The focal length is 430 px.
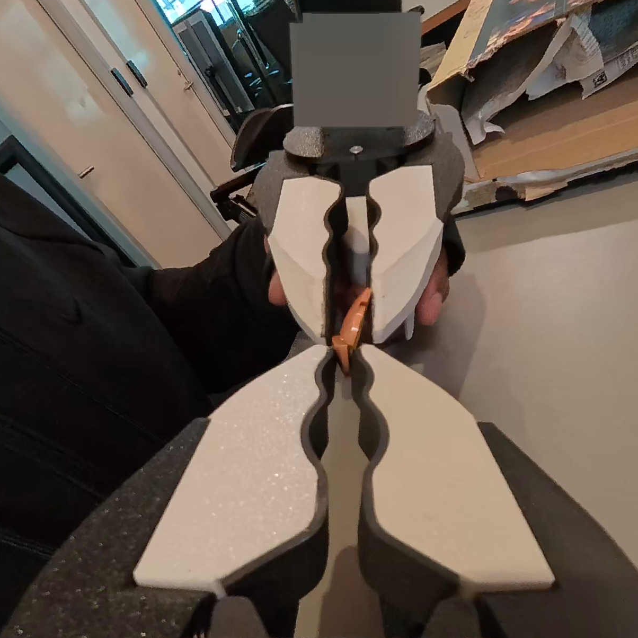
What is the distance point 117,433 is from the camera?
0.244 meters

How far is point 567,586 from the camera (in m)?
0.056

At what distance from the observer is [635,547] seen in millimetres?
131

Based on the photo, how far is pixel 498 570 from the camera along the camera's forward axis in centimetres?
5.8

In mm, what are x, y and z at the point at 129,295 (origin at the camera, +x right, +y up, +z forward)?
(-134, 11, 324)

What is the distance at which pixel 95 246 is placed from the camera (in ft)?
1.113

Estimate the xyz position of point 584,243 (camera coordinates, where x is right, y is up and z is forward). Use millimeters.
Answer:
(162, 42, 257)

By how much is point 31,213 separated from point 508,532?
35.1 cm

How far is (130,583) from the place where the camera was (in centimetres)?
5.9

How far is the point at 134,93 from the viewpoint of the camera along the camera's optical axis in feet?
10.029

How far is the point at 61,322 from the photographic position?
26.0cm
